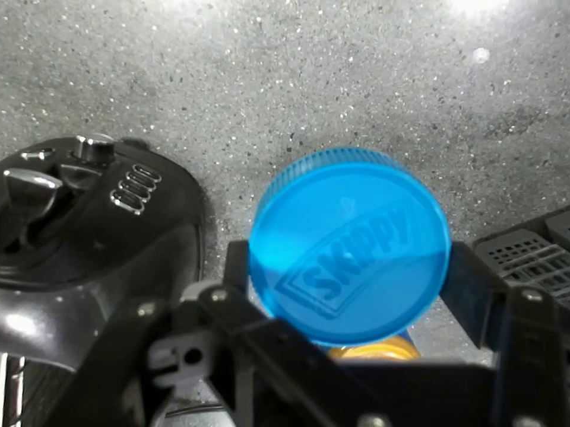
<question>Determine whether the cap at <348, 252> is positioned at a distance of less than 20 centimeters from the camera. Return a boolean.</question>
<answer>true</answer>
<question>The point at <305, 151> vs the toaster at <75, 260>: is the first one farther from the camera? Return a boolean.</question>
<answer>true</answer>
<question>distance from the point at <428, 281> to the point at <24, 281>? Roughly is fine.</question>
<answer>17 centimeters</answer>
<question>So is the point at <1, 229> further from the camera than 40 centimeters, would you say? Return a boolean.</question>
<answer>false</answer>
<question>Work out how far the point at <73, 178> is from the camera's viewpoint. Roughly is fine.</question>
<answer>25 centimeters</answer>
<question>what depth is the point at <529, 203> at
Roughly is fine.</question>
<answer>38 centimeters</answer>
